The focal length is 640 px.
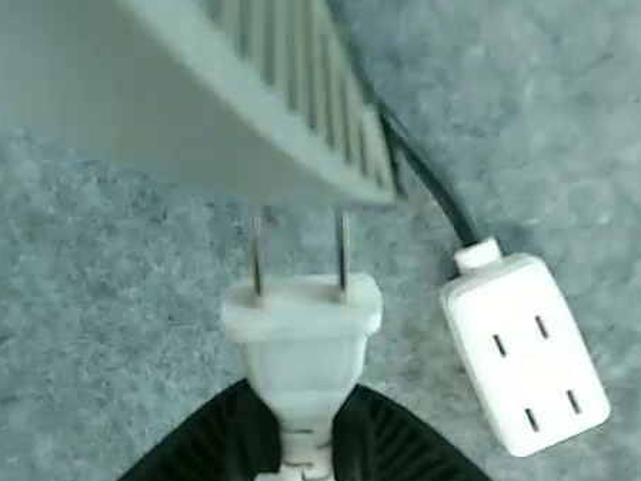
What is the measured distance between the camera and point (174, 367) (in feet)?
0.560

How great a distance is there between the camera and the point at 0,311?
16.4cm

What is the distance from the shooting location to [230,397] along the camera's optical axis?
116 mm

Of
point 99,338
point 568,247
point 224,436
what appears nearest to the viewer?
point 224,436

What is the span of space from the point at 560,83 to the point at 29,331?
16.2 cm

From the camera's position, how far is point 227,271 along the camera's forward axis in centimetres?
17.4

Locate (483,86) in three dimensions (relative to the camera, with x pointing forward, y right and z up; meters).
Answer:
(0.186, 0.047, 0.045)

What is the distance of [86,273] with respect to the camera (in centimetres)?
16.8

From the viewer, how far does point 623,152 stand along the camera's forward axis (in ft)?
0.638

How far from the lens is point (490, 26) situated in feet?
0.615

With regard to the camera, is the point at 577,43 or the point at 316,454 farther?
the point at 577,43

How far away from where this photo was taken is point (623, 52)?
0.196 meters

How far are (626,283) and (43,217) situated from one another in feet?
0.545

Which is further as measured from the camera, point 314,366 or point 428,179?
point 428,179

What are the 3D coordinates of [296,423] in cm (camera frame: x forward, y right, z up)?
(11.5, -0.4, -3.3)

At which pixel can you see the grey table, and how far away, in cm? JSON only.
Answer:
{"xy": [54, 347], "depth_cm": 16.6}

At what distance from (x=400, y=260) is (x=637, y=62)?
0.320 ft
